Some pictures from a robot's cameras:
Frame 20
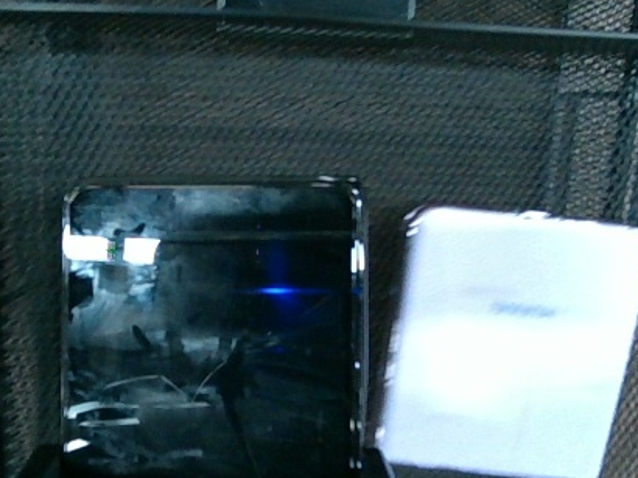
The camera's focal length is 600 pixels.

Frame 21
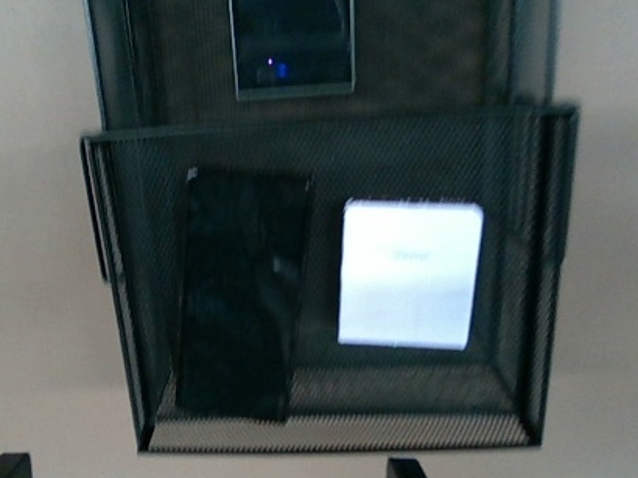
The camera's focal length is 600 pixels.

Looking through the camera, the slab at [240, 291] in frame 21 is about 35.5 cm away.
